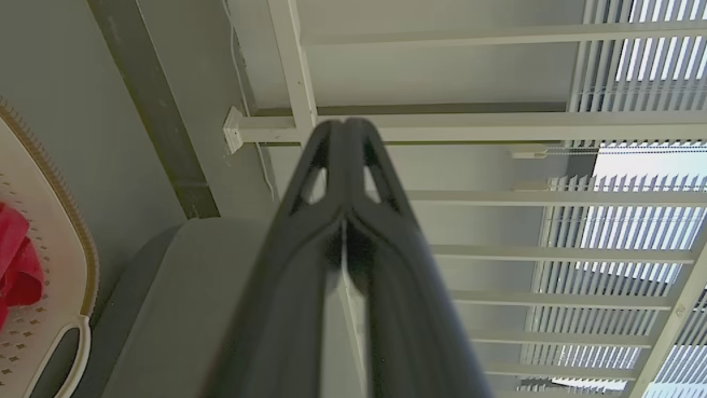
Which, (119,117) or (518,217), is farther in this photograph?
(518,217)

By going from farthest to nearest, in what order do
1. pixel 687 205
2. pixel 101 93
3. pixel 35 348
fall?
1. pixel 687 205
2. pixel 101 93
3. pixel 35 348

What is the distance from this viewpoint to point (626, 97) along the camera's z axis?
1.033 m

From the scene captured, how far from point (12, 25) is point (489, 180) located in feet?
3.519

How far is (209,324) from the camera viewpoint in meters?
0.686

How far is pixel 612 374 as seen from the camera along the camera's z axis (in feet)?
4.887

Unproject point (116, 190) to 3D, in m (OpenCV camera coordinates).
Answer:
(-0.369, -0.013, 0.813)

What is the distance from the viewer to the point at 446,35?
86.5 cm

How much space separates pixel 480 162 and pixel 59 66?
95.6 cm

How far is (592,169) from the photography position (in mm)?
1170

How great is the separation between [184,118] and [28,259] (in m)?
0.417

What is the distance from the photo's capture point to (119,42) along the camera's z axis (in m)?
0.756

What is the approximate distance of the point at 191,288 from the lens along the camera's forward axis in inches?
28.56

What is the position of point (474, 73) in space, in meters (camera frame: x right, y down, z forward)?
(0.270, -0.278, 1.157)

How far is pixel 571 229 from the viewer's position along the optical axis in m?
1.269

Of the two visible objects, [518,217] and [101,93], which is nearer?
[101,93]

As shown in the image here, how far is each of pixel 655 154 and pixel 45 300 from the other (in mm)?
1118

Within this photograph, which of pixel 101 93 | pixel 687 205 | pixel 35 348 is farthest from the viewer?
pixel 687 205

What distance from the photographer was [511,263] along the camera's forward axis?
1.400 m

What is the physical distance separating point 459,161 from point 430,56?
0.294 metres

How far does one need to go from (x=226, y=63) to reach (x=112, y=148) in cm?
34.5

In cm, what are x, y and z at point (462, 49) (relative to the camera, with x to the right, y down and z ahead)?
(23.7, -32.3, 111.7)

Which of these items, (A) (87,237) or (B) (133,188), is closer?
(A) (87,237)
